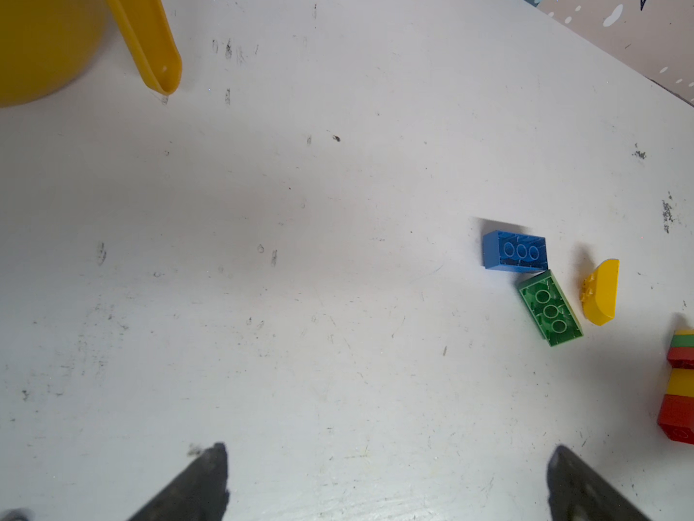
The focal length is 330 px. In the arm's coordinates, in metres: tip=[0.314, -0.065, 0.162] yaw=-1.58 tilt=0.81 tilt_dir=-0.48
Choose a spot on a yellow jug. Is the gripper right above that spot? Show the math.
Yellow jug: pixel (7, 45)
Spot straight below the gripper: (292, 402)
Offset right in the picture ≈ -0.152 m
Offset up in the picture ≈ 0.164 m
Picture right, in the arm's axes = (cos(yaw), sin(yaw)) = (cos(-1.58), sin(-1.58)) = (-0.009, -1.000)
Picture up, in the arm's axes = (-sin(yaw), cos(yaw)) = (1.000, -0.009)
Move = offset right · picture right + offset up · picture up = -0.152 · (-0.009, -1.000) + 0.164 · (1.000, -0.009) = (0.165, 0.151) m
Goal = tip + move = (0.314, -0.065) + (0.165, 0.151) = (0.479, 0.086) m
Length of the move = √(0.165² + 0.151²) = 0.224 m
Lined up (within 0.02 m)? 0.224 ≥ 0.02, so no
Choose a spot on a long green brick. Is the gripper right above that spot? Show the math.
Long green brick: pixel (540, 292)
Spot straight below the gripper: (292, 402)
Offset right in the picture ≈ 0.228 m
Offset up in the picture ≈ 0.087 m
Picture right, in the arm's axes = (cos(yaw), sin(yaw)) = (cos(-1.58), sin(-1.58)) = (-0.009, -1.000)
Picture up, in the arm's axes = (-sin(yaw), cos(yaw)) = (1.000, -0.009)
Move = offset right · picture right + offset up · picture up = 0.228 · (-0.009, -1.000) + 0.087 · (1.000, -0.009) = (0.085, -0.229) m
Goal = tip + move = (0.314, -0.065) + (0.085, -0.229) = (0.399, -0.294) m
Length of the move = √(0.085² + (-0.229)²) = 0.244 m
Lined up (within 0.02 m)? 0.244 ≥ 0.02, so no
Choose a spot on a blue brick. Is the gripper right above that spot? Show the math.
Blue brick: pixel (515, 251)
Spot straight below the gripper: (292, 402)
Offset right in the picture ≈ 0.195 m
Offset up in the picture ≈ 0.120 m
Picture right, in the arm's axes = (cos(yaw), sin(yaw)) = (cos(-1.58), sin(-1.58)) = (-0.009, -1.000)
Picture up, in the arm's axes = (-sin(yaw), cos(yaw)) = (1.000, -0.009)
Move = offset right · picture right + offset up · picture up = 0.195 · (-0.009, -1.000) + 0.120 · (1.000, -0.009) = (0.118, -0.196) m
Goal = tip + move = (0.314, -0.065) + (0.118, -0.196) = (0.432, -0.261) m
Length of the move = √(0.118² + (-0.196)²) = 0.229 m
Lined up (within 0.02 m)? 0.229 ≥ 0.02, so no
